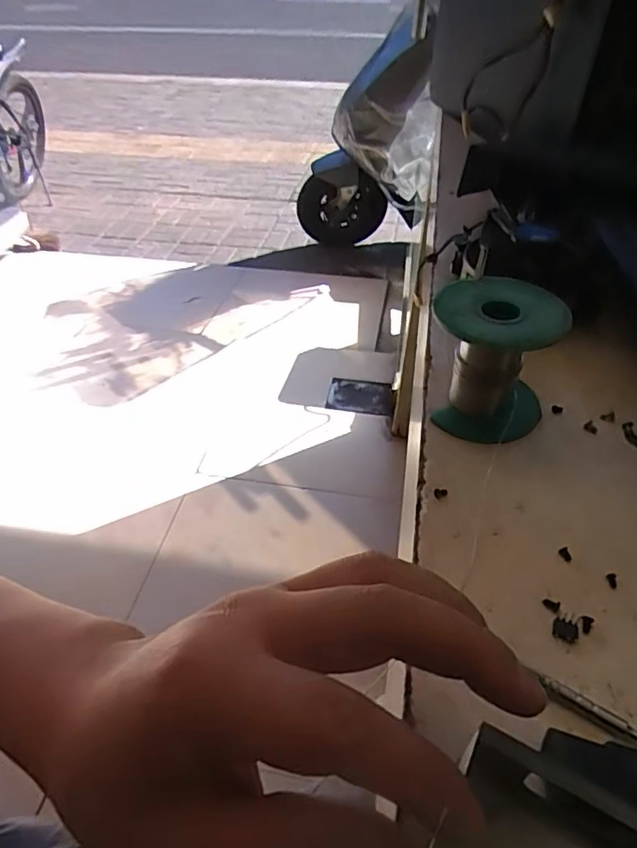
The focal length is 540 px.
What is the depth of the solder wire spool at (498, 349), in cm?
30.5
